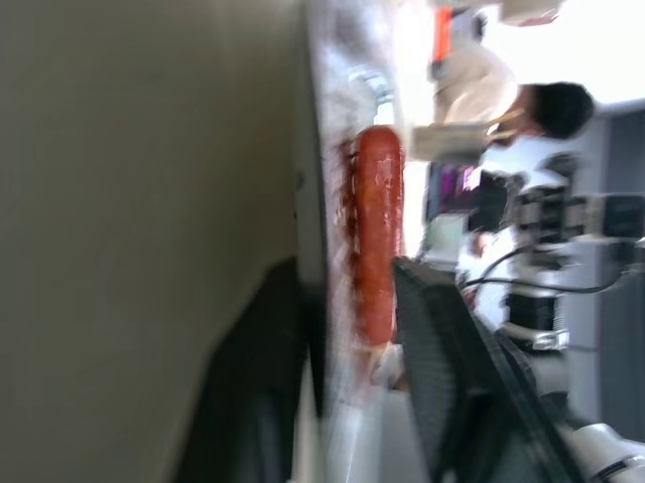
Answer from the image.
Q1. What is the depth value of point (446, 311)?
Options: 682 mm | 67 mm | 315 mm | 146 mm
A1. 67 mm

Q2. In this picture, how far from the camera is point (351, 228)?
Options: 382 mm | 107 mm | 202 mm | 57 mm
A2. 107 mm

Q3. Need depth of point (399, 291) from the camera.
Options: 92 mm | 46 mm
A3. 92 mm

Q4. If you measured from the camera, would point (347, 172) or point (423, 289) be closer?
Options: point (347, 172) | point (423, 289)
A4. point (423, 289)

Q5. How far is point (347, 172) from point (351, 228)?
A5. 15 mm

